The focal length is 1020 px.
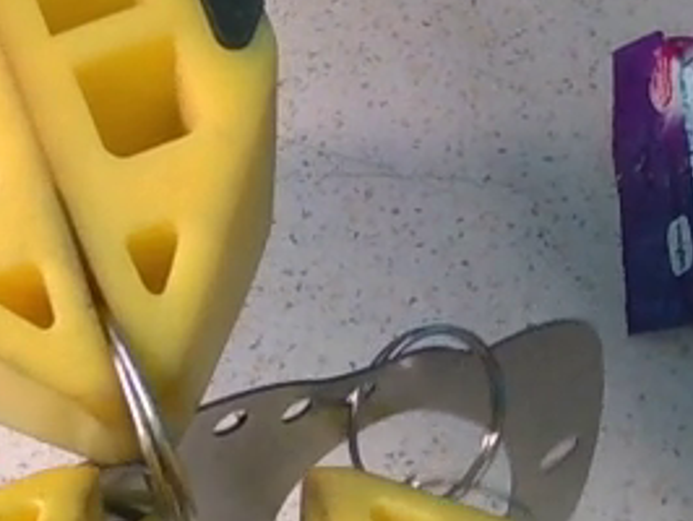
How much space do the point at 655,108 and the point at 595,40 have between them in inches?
2.19

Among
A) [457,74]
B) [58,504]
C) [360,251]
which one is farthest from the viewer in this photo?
[457,74]

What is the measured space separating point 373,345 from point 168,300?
314mm

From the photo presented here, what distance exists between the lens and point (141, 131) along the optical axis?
0.327ft

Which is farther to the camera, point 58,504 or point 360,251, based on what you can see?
point 360,251

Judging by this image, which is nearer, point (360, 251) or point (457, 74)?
point (360, 251)

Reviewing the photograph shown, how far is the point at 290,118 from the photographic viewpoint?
0.46 m

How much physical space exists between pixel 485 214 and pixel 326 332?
0.270 ft

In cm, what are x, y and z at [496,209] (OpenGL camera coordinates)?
(6.0, 2.2, -43.0)

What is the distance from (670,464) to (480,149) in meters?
0.14

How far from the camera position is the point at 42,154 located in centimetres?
9.0

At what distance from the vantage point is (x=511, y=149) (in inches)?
17.45

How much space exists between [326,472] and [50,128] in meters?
0.04

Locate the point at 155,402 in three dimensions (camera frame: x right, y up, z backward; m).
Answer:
(-0.017, -0.012, -0.089)

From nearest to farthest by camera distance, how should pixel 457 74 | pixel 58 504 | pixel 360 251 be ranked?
pixel 58 504
pixel 360 251
pixel 457 74

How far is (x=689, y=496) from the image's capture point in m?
0.37

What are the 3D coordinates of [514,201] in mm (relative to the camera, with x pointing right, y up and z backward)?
(67, 25, -431)

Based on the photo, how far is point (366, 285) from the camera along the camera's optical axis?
41.5 cm

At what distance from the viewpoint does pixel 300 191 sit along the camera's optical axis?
17.27 inches

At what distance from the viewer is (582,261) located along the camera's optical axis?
1.364 ft

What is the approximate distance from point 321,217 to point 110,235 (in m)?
0.34

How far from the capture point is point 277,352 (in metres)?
0.40

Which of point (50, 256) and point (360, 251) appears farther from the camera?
point (360, 251)
